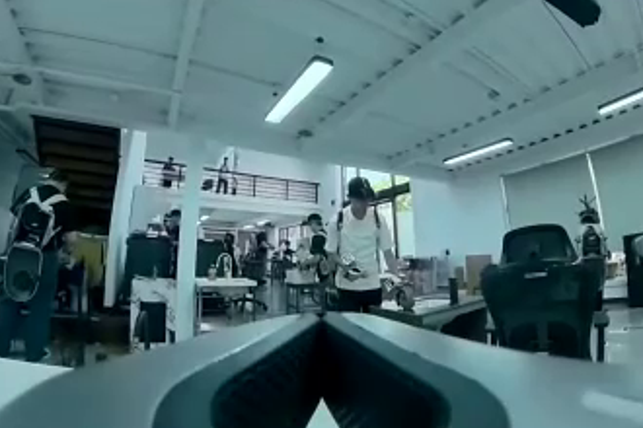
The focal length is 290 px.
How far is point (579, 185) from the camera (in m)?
4.233
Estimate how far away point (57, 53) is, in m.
2.296
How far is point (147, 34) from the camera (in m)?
2.273
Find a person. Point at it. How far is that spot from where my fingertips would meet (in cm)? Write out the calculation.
Where the fingertips would meet: at (342, 308), depth ~ 11.0 cm
Person: at (359, 244), depth ~ 221.4 cm
Ahead = object depth - fingertip depth = 221.4 - 11.0 = 210.4 cm
Right of the fingertips ~ 27.7 cm
Down from the fingertips ~ 49.3 cm
Straight-line distance = sqrt(ahead**2 + right**2 + down**2) = sqrt(210.4**2 + 27.7**2 + 49.3**2) = 217.9 cm
